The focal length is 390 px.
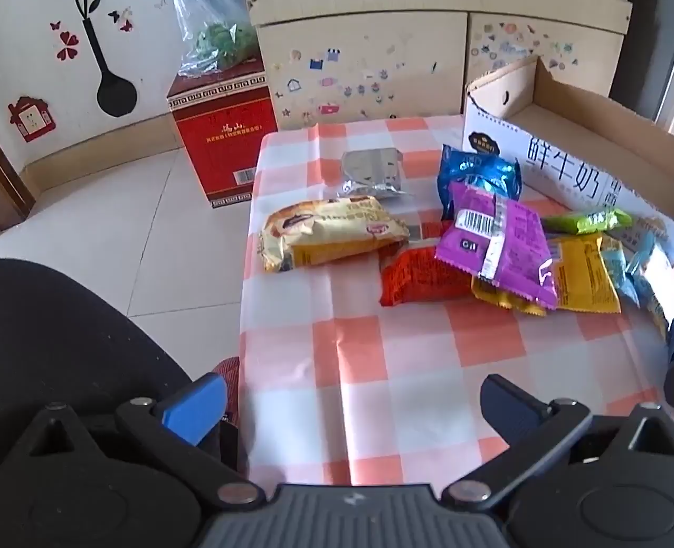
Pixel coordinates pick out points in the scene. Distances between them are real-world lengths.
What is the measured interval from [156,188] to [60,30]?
55.1 centimetres

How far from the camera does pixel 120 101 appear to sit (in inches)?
35.53

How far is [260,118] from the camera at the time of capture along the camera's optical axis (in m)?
0.697

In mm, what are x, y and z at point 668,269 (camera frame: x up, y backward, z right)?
(6, -257, 294)

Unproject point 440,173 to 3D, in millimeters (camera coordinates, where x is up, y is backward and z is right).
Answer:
(98, -366, 100)

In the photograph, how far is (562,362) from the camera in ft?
0.864

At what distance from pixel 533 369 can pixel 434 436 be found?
0.092 metres

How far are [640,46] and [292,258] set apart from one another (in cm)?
66.8

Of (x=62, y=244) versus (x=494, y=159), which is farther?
(x=62, y=244)

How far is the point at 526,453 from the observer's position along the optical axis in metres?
0.067

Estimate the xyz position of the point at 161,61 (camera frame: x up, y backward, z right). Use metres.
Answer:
(0.550, -0.838, -0.459)

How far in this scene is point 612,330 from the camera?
0.271 meters

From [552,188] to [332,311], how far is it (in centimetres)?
26.0

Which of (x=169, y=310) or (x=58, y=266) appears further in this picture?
(x=58, y=266)

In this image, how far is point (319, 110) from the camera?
511 millimetres

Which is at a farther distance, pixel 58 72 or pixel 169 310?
pixel 58 72

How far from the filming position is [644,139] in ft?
1.236

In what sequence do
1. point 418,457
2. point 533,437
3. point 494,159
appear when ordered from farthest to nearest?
point 494,159 → point 418,457 → point 533,437

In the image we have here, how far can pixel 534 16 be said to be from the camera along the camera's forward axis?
39.3 centimetres

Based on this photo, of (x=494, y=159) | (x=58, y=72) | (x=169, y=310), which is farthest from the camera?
(x=58, y=72)

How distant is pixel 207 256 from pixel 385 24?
0.549 meters

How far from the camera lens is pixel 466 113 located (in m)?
0.392

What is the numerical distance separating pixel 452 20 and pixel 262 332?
1.420 feet
